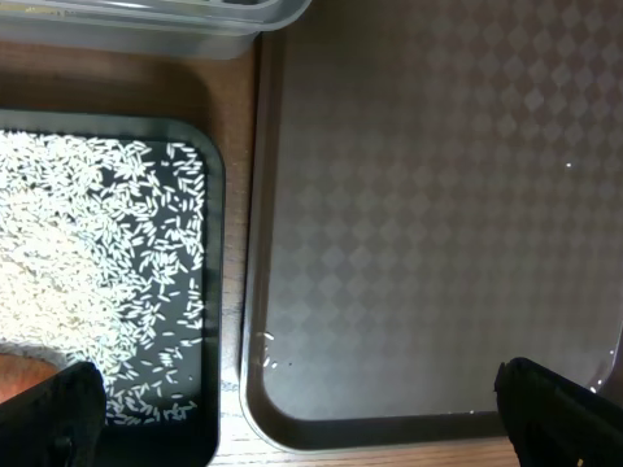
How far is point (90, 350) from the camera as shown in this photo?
0.231m

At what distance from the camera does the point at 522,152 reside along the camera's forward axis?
27.8 centimetres

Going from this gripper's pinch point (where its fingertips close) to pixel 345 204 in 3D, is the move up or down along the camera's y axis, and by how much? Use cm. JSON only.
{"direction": "up", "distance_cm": 5.1}

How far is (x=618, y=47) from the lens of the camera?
282 millimetres

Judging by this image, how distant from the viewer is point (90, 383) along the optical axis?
8.8 cm

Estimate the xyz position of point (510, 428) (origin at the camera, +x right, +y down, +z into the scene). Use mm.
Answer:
(44, 43, 93)

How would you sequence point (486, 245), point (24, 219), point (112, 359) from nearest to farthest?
point (24, 219), point (112, 359), point (486, 245)

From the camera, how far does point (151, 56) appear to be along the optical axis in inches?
8.50

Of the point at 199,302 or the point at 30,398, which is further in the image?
the point at 199,302

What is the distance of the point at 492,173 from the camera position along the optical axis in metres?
0.275

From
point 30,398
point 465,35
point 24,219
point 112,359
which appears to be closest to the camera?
point 30,398

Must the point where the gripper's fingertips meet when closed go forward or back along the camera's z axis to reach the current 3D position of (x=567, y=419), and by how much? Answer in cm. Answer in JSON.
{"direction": "back", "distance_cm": 2.1}

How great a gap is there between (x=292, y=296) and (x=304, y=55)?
139 millimetres

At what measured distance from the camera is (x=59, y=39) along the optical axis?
203 millimetres

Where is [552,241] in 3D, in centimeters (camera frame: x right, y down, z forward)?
(16.6, 0.6, 29.5)

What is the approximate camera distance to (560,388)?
3.04 inches

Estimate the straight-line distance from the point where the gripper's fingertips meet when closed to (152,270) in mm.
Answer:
162

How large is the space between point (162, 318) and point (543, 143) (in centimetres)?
26.4

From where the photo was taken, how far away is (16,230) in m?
0.212

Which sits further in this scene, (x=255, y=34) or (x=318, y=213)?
(x=318, y=213)

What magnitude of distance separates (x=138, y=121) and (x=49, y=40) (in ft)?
0.182

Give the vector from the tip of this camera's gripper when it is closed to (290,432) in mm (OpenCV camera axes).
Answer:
(-10, 93, 172)

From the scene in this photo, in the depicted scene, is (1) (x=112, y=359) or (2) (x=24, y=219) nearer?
(2) (x=24, y=219)

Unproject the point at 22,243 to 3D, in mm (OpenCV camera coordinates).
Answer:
(-151, 5, 213)

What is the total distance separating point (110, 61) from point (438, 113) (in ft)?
0.612

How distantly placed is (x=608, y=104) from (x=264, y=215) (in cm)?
24.3

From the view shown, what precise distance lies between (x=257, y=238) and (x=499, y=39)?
19.1cm
